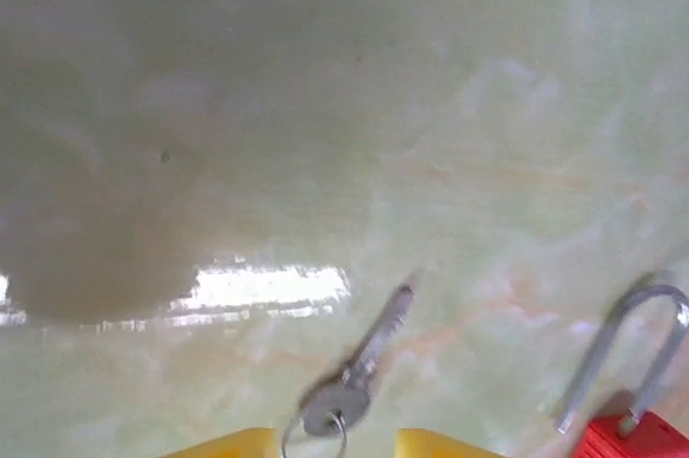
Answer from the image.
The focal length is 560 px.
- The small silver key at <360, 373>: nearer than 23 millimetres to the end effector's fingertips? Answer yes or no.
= no
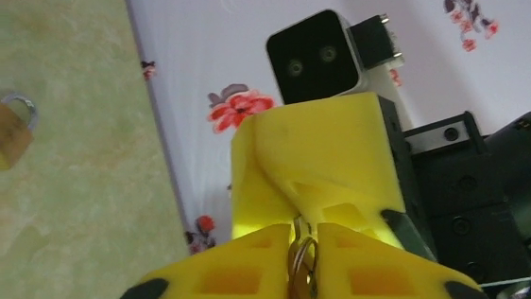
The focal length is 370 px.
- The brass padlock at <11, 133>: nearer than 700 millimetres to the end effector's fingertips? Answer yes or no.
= yes
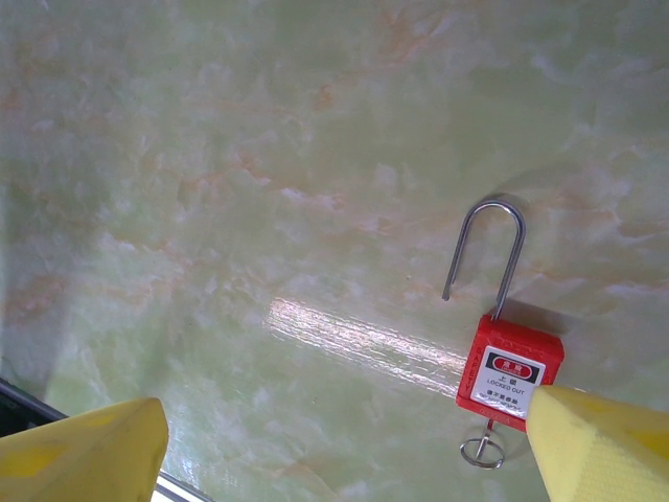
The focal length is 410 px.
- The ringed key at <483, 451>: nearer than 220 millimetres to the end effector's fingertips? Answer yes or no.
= yes
